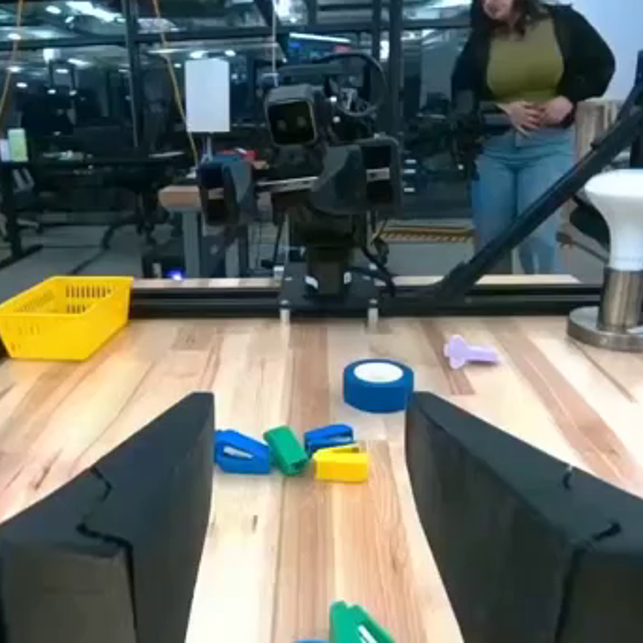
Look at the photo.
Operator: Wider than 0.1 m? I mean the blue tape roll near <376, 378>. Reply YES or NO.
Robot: NO
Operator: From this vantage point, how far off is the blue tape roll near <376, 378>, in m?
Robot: 0.529 m
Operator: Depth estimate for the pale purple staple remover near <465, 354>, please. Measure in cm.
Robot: 62.0 cm
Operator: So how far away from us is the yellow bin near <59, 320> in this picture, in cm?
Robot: 64.1 cm
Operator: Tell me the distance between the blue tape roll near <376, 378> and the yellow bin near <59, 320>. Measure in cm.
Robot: 33.5 cm
